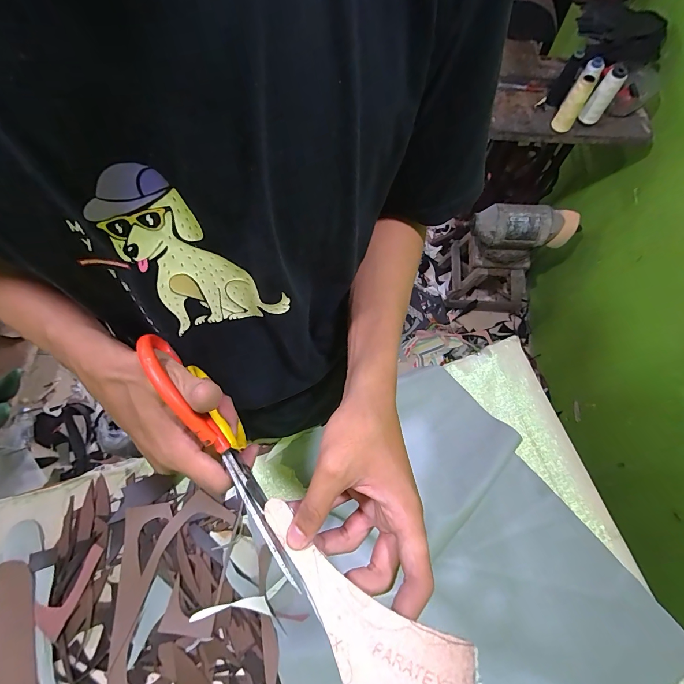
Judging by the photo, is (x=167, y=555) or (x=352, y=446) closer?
(x=352, y=446)

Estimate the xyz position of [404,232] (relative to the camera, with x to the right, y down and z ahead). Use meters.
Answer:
(0.063, -0.110, 0.346)

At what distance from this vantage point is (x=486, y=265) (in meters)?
1.145

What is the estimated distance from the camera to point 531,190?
1.183 metres

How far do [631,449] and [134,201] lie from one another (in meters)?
1.060

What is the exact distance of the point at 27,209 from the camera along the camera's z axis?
185 mm

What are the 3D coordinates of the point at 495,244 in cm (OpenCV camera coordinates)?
(46.6, -29.7, 104.9)

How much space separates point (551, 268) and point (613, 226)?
281mm

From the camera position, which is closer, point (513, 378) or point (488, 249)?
point (513, 378)

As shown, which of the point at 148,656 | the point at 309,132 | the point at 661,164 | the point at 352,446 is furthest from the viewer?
the point at 661,164

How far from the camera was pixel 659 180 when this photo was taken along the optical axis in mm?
869

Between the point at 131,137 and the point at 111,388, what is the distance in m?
0.183

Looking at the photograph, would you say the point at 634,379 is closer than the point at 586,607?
No

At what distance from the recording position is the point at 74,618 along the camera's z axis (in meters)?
0.504

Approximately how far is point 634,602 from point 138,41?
0.766 metres

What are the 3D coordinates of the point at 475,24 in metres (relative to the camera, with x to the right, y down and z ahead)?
(0.076, -0.181, 0.197)

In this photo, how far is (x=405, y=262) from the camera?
0.341 metres

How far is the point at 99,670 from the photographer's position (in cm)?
48.5

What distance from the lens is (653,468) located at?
0.753 metres

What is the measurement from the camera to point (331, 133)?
0.633 ft

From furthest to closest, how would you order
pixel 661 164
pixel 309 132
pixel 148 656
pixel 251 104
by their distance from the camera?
pixel 661 164
pixel 148 656
pixel 309 132
pixel 251 104

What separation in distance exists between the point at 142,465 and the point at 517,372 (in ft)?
2.191

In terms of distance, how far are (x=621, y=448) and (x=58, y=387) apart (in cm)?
185.4
